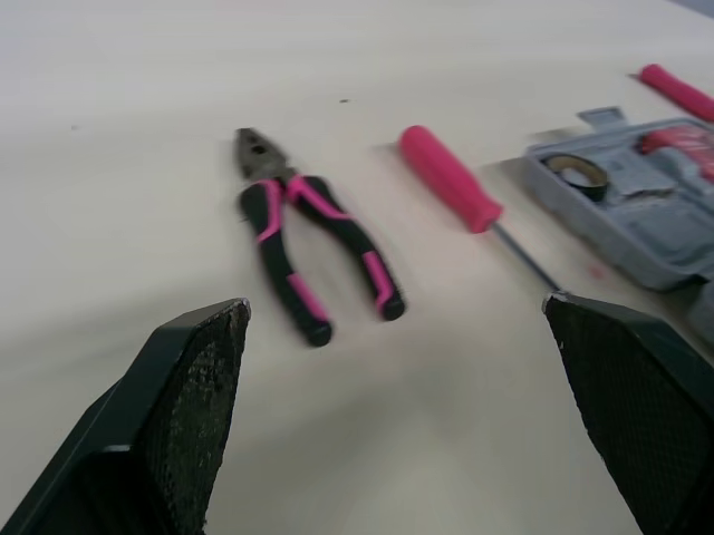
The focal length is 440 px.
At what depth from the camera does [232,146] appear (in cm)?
24.4

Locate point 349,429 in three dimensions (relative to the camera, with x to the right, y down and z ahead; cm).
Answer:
(-0.3, 5.4, 15.0)

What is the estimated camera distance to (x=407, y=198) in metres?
0.239

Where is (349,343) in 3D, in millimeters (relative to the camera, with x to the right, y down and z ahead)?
(-4, 29, 174)

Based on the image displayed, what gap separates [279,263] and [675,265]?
0.207 metres

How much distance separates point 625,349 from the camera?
0.240 ft

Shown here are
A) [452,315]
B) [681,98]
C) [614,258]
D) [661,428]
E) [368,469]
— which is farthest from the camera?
[681,98]

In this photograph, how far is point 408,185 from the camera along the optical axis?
9.75 inches

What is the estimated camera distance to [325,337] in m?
0.169

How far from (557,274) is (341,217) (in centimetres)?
11.1

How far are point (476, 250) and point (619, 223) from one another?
0.095 metres

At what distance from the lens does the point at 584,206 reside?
0.242 meters

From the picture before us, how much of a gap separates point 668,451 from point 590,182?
0.775 feet

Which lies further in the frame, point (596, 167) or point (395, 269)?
point (596, 167)

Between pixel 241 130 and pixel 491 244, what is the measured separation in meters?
0.151

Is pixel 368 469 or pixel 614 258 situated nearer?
pixel 368 469

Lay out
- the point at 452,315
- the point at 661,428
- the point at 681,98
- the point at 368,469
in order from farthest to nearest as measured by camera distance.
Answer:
the point at 681,98, the point at 452,315, the point at 368,469, the point at 661,428

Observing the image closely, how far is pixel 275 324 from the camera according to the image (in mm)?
172

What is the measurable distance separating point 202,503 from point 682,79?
60.1 centimetres

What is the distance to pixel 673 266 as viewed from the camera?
0.707 feet

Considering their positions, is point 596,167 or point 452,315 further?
point 596,167

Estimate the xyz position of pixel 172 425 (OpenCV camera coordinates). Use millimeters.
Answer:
(-27, 22, 62)

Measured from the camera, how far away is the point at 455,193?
239 mm
